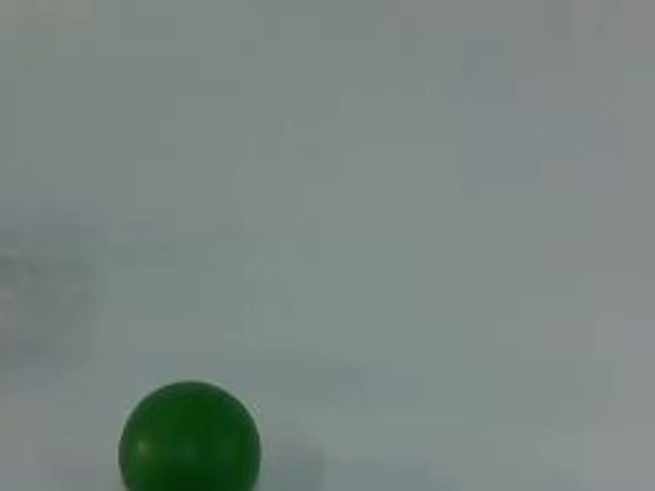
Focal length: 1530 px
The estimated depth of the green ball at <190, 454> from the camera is 18 in.
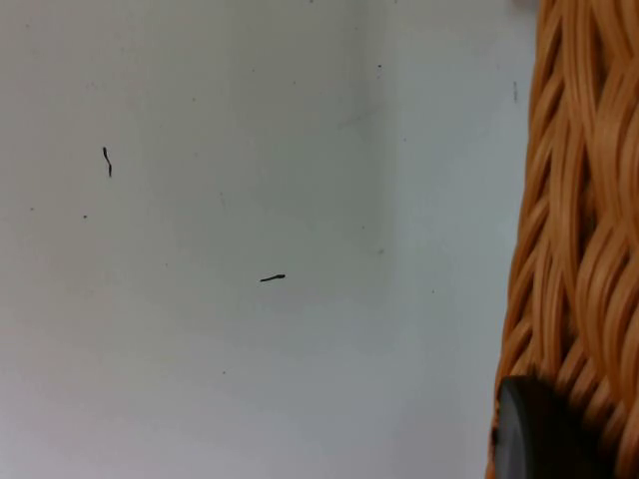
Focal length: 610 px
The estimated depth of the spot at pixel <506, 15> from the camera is 14 in.
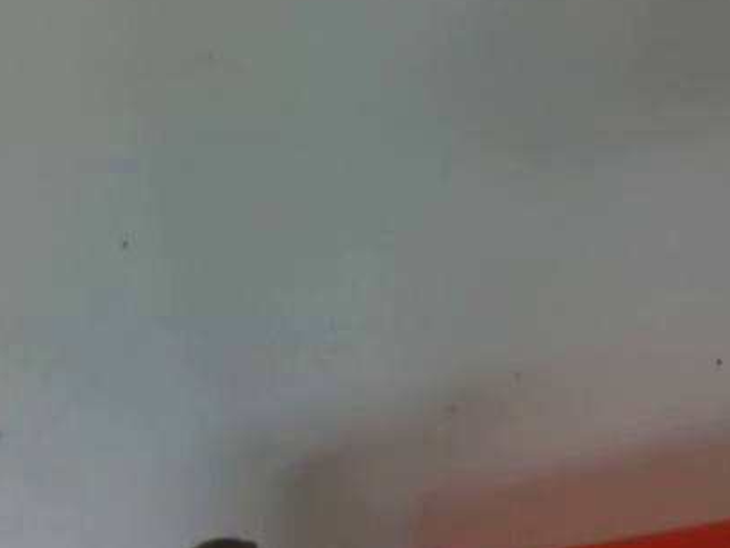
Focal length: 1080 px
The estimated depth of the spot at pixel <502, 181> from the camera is 6 in.
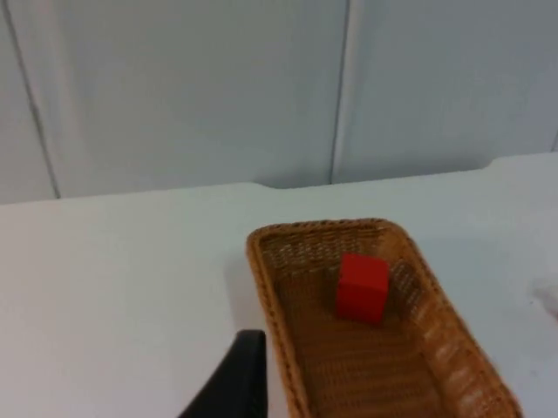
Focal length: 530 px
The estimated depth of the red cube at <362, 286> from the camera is 21 in.
